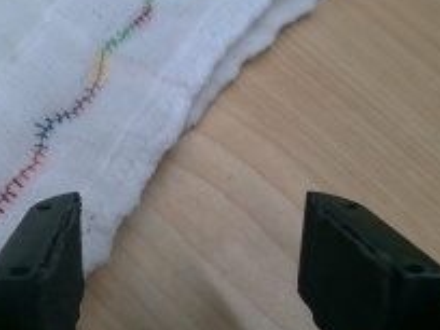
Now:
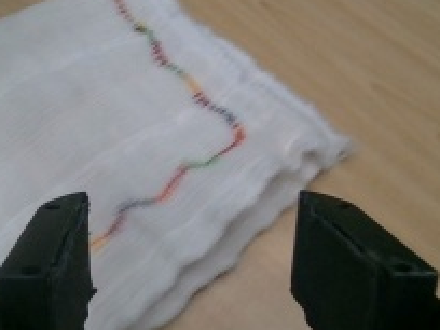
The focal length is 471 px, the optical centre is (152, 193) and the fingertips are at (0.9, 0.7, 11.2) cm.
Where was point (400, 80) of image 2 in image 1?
out of view
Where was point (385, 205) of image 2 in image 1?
[426, 16]
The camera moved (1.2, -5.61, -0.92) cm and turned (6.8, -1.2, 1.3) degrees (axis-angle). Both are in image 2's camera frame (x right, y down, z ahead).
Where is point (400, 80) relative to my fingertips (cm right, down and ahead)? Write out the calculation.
In image 1: out of view, so can't triangulate
Depth ≈ 24.4 cm
Right of the camera ≈ 13.0 cm
Down from the camera ≈ -5.9 cm
Offset = (right, down, depth) − fingertips = (13.0, -5.9, 24.4) − (0.9, 0.7, 11.2) = (12.1, -6.6, 13.2) cm
Between the fingers? no
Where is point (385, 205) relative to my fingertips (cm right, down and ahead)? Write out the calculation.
In image 1: (426, 16)
Lens distortion: small
Corrected for the turn = (426, 16) rotated by (-6.8, 1.2, -1.3) degrees = (425, 70)
Shift in y = 70 − 205 = -135 px
Pixels from centre = 70 − 193 = -123 px
Depth = (focal length × move down − pixels from centre × move ahead) / shift = (471 × (-5.61) − (-123) × (-0.92)) / (-135) = (-2642.31 − 113.16) / (-135) = -2755.47 / (-135) = 20.4 cm
Right of the camera = (x − centre x) × depth / focal length = (385 − 152) × 20.4 / 471 = 10.1 cm
Down from the camera = (y − centre y) × depth / focal length = (205 − 193) × 20.4 / 471 = 0.5 cm
Offset = (right, down, depth) − fingertips = (10.1, 0.5, 20.4) − (0.9, 0.7, 11.2) = (9.2, -0.2, 9.2) cm
Between the fingers? no
